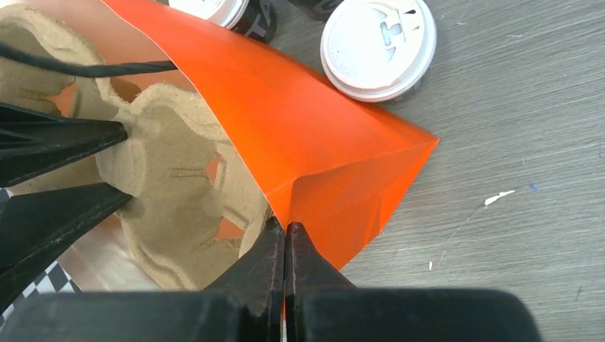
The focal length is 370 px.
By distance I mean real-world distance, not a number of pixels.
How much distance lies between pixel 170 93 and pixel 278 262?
107 mm

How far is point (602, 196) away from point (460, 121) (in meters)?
0.129

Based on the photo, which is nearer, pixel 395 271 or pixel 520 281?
pixel 520 281

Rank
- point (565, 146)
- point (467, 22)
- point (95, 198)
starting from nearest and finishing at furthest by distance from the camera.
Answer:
point (95, 198) → point (565, 146) → point (467, 22)

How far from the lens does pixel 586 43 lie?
0.321 metres

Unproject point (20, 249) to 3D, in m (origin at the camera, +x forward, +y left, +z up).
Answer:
(0.152, 0.120, -0.033)

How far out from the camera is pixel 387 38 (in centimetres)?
28.3

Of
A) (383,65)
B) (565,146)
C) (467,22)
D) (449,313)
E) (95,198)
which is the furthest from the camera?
(467,22)

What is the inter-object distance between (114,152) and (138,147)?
17 millimetres

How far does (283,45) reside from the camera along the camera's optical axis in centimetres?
43.2

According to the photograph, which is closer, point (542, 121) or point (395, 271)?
point (542, 121)

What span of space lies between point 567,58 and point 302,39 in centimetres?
25.3

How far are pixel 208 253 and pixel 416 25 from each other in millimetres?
213

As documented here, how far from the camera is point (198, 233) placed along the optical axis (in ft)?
0.682

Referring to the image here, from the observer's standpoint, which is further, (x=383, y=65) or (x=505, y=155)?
(x=505, y=155)

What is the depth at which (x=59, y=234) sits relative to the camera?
0.539ft

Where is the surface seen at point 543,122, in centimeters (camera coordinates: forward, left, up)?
(33.1, -21.1, 4.2)

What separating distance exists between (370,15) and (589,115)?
0.672 ft

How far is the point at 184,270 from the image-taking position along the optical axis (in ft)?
0.608

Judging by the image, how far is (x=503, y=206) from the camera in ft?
1.114

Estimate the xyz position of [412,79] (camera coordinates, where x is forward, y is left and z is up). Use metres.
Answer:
(0.284, -0.083, 0.069)

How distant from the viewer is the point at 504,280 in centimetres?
33.7

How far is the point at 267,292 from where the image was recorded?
3.00 inches
